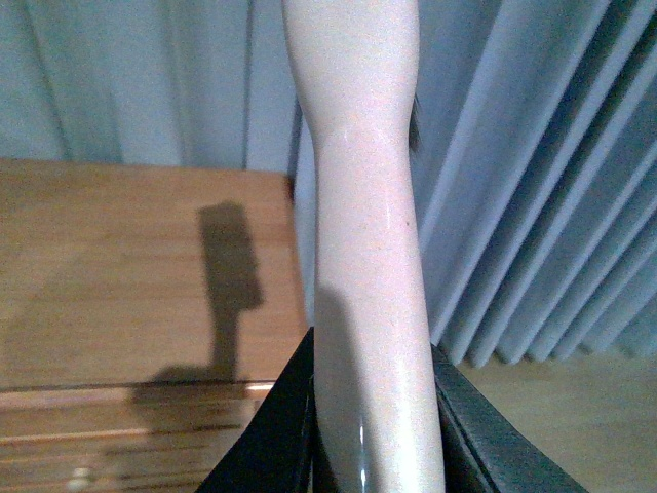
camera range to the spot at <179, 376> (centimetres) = 37.9
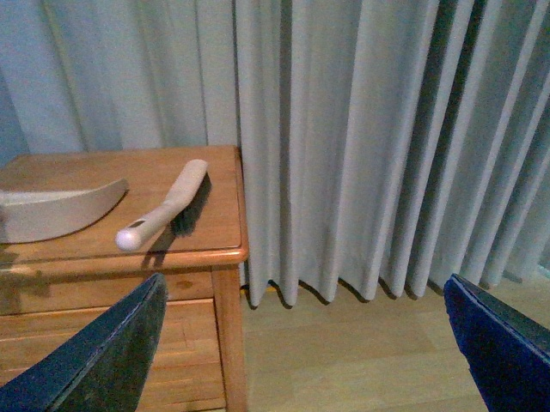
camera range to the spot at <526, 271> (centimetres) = 114.3
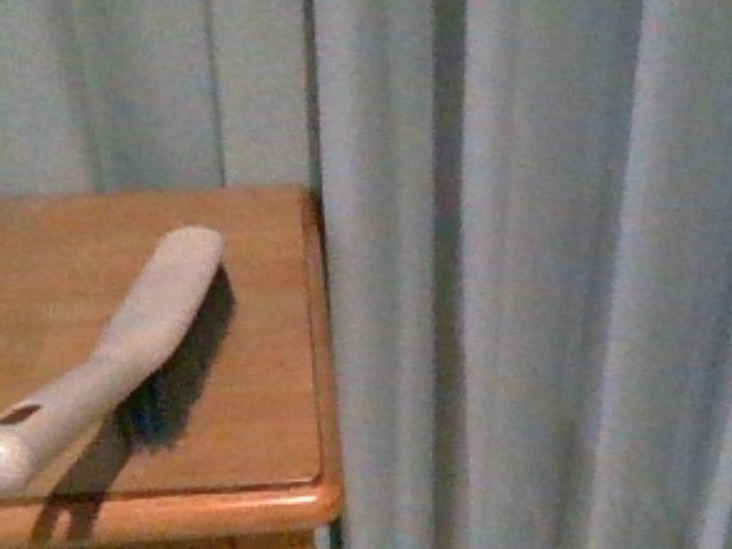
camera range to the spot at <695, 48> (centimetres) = 79.0
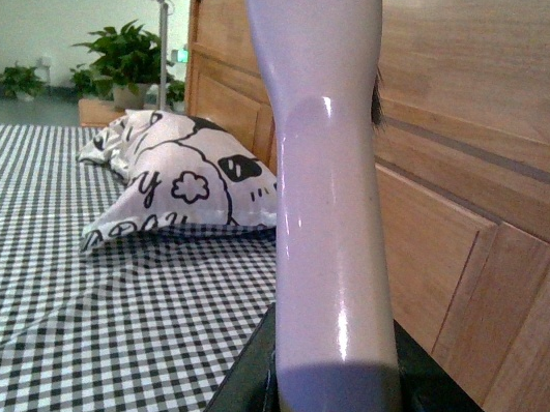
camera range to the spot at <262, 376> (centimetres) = 7.2
